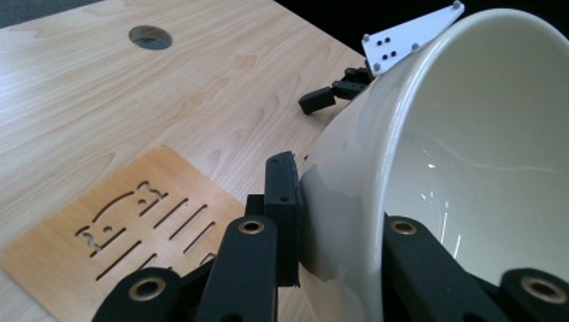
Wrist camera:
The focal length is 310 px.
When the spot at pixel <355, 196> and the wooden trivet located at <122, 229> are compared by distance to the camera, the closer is the spot at pixel <355, 196>.
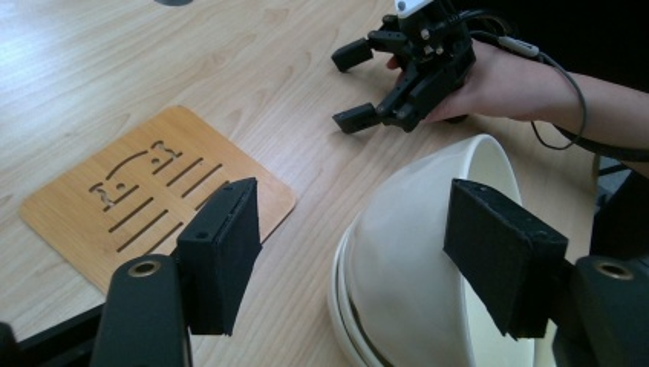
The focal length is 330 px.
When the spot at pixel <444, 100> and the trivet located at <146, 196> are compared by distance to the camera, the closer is the trivet located at <146, 196>.
